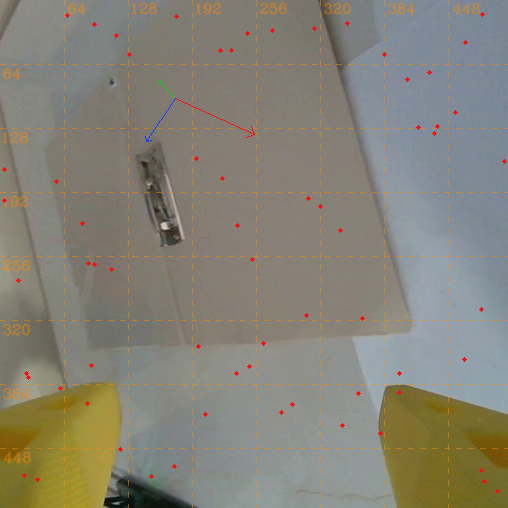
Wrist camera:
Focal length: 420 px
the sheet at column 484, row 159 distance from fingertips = 0.191 metres.
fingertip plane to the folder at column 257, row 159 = 0.253 metres.
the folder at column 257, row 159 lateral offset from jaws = Right: 0.006 metres.
